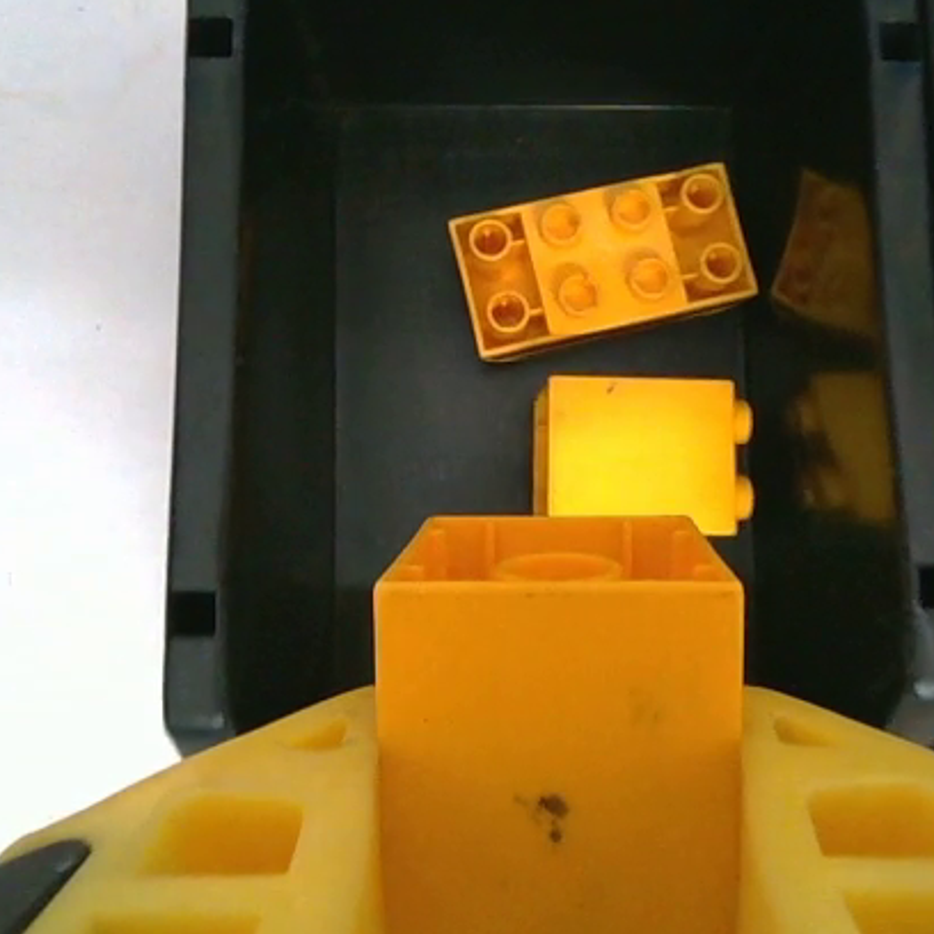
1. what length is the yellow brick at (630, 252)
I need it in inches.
Roughly 2.5 inches.
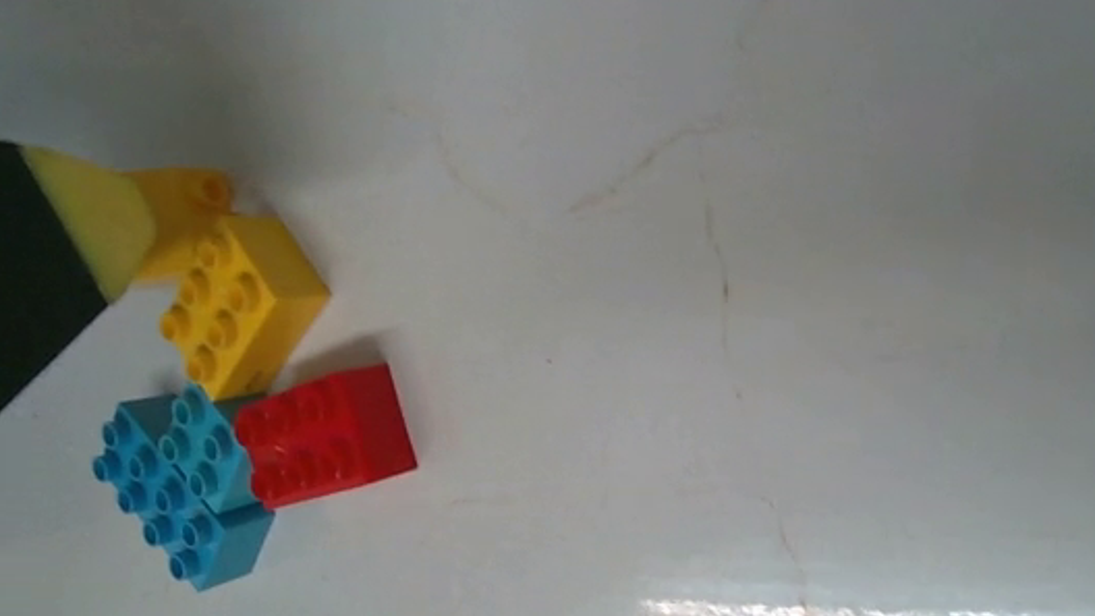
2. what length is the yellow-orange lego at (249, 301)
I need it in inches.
Roughly 2.1 inches.
